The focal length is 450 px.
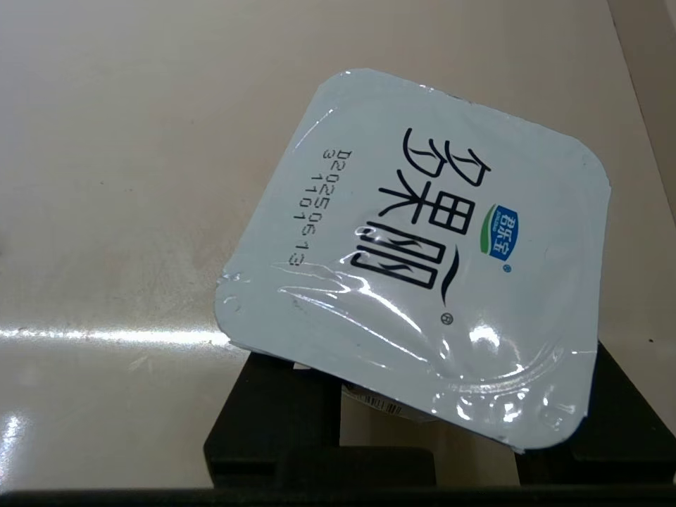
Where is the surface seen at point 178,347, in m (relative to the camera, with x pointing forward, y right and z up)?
(0.141, -0.047, -0.028)

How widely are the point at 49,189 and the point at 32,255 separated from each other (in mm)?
25

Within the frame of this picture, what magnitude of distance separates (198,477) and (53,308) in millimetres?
68

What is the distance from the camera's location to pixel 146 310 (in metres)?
0.146

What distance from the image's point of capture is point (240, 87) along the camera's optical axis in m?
0.187

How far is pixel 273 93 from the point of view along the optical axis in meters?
0.186

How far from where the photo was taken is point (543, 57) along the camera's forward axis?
0.198 m

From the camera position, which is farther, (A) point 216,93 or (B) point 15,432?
(A) point 216,93

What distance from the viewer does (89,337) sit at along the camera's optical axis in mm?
142

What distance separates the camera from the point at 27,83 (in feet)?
0.613

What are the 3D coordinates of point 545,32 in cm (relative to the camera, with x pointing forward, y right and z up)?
(20.5, 9.6, 10.2)

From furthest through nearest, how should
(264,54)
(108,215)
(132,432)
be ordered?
(264,54) → (108,215) → (132,432)

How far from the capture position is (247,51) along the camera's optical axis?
0.196 meters

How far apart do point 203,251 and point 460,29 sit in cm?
15.1

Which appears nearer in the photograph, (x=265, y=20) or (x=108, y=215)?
(x=108, y=215)

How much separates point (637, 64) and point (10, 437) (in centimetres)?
25.7

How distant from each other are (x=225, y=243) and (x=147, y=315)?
0.032 m

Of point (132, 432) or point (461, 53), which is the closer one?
point (132, 432)

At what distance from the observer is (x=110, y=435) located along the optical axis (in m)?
0.130

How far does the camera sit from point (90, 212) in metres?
0.161

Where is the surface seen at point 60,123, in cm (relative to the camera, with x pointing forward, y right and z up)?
(17.8, -10.2, 4.8)

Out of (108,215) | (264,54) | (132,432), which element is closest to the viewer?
(132,432)

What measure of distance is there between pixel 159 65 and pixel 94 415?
0.443 ft
